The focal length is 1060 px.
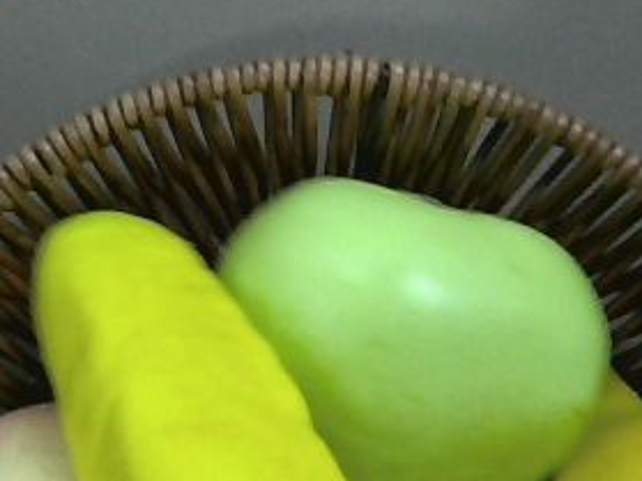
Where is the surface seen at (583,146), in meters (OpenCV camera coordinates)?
(0.053, -0.020, 0.224)

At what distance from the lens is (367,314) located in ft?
0.614

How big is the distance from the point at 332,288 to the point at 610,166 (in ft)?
0.235

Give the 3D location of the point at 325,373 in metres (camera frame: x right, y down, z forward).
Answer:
(0.001, 0.023, 0.188)

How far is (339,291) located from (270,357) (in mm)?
19

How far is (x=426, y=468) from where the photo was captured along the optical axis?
19.2cm

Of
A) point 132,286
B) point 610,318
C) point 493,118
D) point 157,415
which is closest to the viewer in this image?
point 157,415

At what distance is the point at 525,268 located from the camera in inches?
7.71

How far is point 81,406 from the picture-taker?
6.88 inches

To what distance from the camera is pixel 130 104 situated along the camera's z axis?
21.9 cm

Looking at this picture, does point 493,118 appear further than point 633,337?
No

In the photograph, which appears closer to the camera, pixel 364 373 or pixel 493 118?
pixel 364 373

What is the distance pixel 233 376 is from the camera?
0.170m

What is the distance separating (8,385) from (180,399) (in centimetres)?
8.4

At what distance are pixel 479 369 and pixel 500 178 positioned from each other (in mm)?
57

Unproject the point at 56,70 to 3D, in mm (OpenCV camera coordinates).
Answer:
(-64, -41, 252)

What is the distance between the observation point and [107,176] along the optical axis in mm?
225

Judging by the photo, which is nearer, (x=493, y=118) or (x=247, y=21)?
(x=493, y=118)

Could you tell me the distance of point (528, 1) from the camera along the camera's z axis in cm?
26.2

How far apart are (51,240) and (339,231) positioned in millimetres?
56

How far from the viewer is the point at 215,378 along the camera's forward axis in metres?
0.169

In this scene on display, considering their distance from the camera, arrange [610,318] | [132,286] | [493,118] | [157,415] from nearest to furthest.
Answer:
[157,415]
[132,286]
[493,118]
[610,318]
